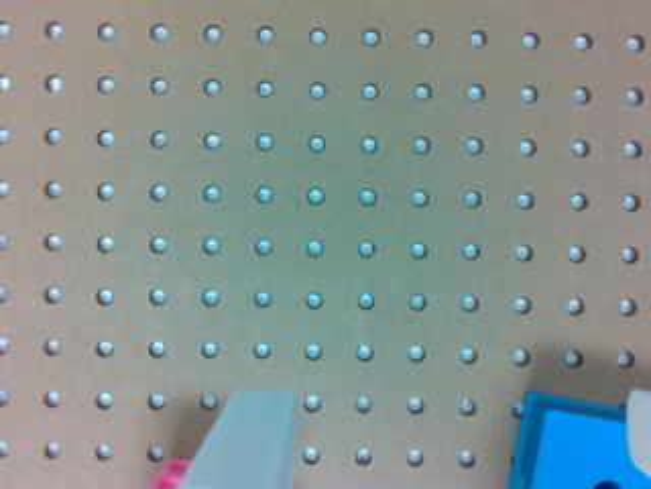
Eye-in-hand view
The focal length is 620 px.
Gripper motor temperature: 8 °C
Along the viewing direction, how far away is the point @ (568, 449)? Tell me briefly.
It's about 11.0 inches away.
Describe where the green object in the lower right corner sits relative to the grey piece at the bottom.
It's blue, not green, and sits to the right.
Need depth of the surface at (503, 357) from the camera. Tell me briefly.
Its depth is about 12.0 inches.
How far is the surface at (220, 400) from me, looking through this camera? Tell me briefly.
Its depth is about 12.0 inches.
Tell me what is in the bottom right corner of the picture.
It's a bright blue object with a darker blue rim, partly covered by something white at the edge.
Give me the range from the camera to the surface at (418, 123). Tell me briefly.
11.9 inches or so.
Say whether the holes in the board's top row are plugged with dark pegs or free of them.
The holes in the top row are free of dark pegs and look pale inside.
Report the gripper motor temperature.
The gripper motor temperature is 8 °C.
